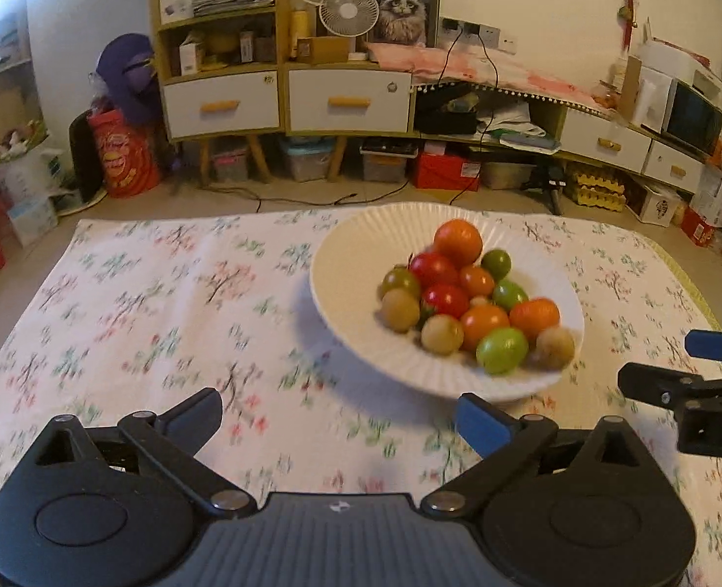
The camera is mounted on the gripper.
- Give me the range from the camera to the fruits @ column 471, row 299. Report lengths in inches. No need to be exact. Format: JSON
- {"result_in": 11}
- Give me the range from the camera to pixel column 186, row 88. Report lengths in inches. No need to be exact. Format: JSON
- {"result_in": 35}
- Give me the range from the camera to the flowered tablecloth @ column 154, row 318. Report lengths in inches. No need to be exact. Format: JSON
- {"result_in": 11}
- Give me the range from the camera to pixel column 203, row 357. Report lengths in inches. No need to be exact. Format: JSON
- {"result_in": 10}
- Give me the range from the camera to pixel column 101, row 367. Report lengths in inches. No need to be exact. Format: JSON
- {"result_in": 9}
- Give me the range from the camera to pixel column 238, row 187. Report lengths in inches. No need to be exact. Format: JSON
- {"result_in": 45}
